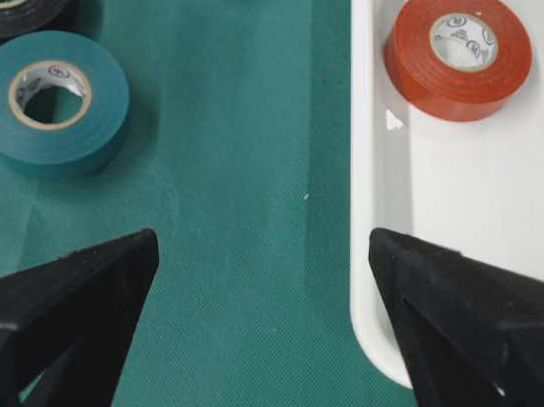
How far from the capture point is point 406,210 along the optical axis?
0.320 meters

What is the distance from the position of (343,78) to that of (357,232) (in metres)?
0.111

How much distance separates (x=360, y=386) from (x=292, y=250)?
7.0cm

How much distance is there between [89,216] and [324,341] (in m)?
0.123

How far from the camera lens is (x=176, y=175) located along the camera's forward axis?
1.029 feet

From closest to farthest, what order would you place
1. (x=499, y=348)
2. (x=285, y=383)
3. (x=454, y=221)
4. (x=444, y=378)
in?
(x=499, y=348), (x=444, y=378), (x=285, y=383), (x=454, y=221)

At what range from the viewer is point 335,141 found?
333 millimetres

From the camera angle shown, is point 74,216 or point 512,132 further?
point 512,132

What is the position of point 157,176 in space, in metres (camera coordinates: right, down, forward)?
(-0.055, -0.013, 0.312)

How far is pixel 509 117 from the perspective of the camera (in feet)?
1.150

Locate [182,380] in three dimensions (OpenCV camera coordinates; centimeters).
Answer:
(-3.9, 7.7, 27.7)

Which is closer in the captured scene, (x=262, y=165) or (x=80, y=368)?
(x=80, y=368)

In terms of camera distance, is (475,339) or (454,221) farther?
(454,221)

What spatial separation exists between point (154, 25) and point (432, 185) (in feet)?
0.549

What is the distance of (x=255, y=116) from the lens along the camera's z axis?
332 mm

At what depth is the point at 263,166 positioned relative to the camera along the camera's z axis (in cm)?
32.2

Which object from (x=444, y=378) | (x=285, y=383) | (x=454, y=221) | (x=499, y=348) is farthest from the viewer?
(x=454, y=221)

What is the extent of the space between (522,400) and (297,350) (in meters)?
0.213

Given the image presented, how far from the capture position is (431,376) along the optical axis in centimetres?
12.1

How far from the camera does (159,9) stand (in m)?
0.349

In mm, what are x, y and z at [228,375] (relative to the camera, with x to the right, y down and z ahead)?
(-19, 76, 281)

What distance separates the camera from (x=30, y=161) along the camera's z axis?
11.26 inches

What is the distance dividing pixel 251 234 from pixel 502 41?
0.168 metres
